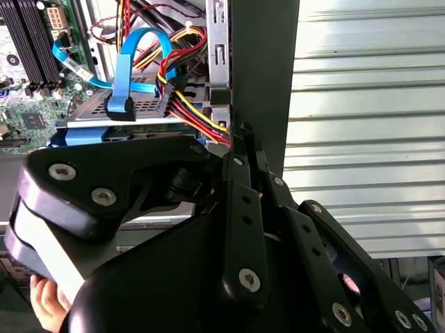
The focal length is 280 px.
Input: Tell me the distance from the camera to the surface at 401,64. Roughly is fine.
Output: 13 in
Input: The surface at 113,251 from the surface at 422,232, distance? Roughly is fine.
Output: 23 in
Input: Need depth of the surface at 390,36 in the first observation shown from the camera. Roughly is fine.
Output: 12 in
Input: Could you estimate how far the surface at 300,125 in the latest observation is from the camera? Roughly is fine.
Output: 15 in
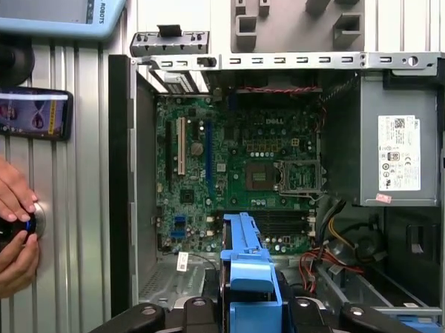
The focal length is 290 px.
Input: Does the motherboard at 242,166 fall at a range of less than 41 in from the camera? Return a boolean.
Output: true
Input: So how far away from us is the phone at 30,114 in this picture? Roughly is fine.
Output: 19 in
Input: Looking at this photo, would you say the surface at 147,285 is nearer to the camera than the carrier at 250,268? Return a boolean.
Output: false
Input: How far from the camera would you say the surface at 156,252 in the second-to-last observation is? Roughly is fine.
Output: 3 in
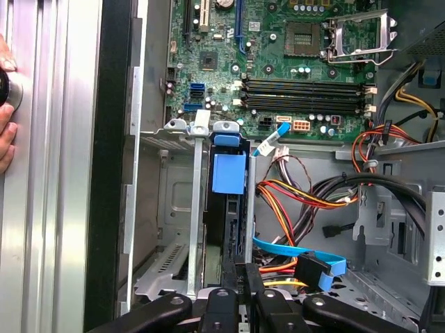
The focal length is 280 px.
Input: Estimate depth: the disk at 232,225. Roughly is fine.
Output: 7 in
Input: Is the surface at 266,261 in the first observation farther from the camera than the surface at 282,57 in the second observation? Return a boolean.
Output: false
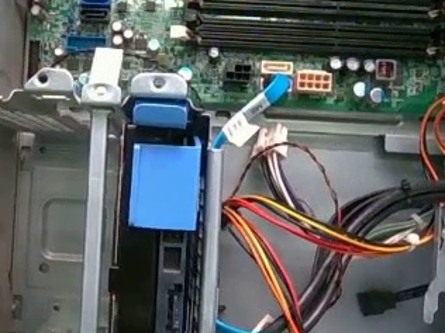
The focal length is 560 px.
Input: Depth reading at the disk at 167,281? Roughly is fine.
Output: 7 in
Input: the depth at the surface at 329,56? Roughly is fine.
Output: 13 in
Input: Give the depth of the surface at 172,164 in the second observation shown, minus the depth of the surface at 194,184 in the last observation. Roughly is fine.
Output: 11 in
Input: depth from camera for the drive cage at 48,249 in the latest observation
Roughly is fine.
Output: 13 in
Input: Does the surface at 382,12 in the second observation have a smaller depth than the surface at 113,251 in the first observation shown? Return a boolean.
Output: false
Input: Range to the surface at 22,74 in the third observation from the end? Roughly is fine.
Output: 19 in
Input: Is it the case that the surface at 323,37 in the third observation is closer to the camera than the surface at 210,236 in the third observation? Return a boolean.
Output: false
